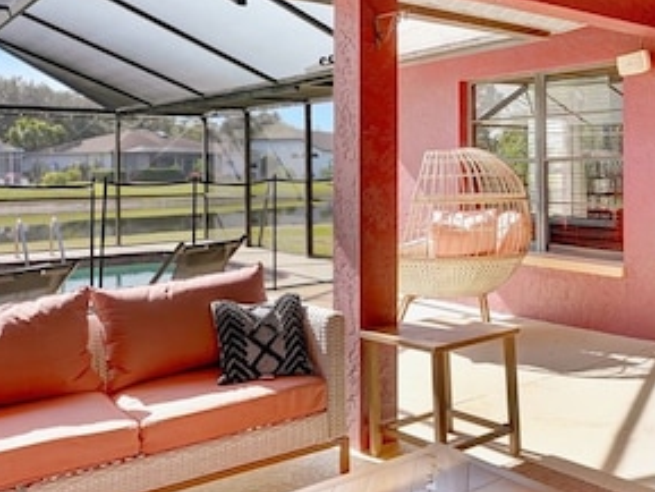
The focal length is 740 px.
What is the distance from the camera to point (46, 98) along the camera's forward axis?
10.2m

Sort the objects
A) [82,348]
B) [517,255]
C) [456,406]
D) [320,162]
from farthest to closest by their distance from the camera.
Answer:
1. [320,162]
2. [517,255]
3. [456,406]
4. [82,348]

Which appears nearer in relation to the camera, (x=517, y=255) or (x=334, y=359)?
(x=334, y=359)

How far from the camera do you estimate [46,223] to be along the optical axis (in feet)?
32.3

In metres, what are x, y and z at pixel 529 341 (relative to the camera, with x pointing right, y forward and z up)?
(1.64, 5.82, -0.77)

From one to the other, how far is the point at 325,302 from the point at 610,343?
2.79 metres

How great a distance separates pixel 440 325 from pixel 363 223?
0.67m

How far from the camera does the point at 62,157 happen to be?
34.2 ft

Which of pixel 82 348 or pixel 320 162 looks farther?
pixel 320 162

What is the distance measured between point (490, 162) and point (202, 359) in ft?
9.68

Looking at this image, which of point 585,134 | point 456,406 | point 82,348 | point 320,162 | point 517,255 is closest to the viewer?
point 82,348

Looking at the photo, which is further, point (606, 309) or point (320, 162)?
point (320, 162)

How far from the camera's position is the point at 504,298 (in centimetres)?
697

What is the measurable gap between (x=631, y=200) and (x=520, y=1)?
226 centimetres

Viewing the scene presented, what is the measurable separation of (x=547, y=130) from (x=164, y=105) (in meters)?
5.33

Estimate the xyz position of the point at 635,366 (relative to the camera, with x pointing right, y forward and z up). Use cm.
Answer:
(214, 487, -84)

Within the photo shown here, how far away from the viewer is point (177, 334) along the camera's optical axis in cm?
337

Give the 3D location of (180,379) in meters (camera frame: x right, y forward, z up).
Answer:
(-0.61, 3.30, -0.57)

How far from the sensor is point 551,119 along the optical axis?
654cm

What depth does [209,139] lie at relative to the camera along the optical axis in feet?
35.2

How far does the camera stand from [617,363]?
4.96m

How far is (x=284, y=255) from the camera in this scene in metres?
9.63

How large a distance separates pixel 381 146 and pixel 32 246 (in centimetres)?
727
